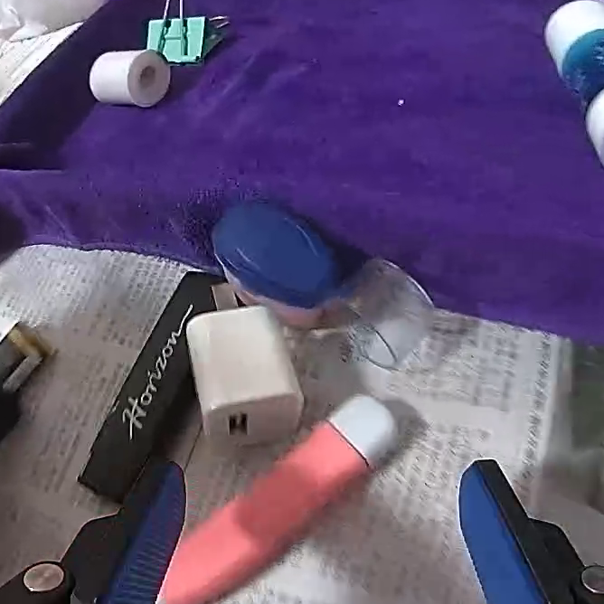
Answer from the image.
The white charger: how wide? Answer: 1.0 inches
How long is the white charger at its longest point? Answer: 1.4 inches
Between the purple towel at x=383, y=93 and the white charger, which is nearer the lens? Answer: the white charger
